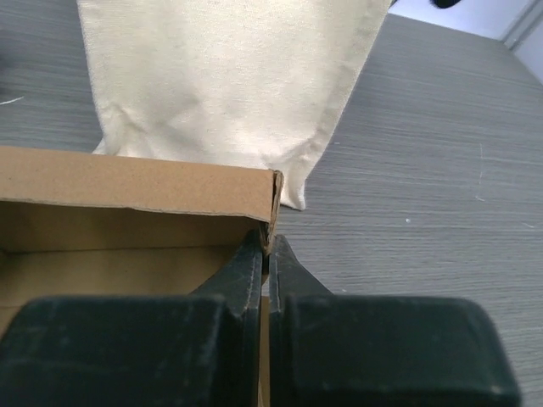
- How far is the box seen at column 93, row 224 displaced sideways from the gripper fingers? (Unit: centimetres)
= left by 8.1
- How far does the hand need to go straight ahead to be even with the box? (Unit: centimetres)
= 0.9
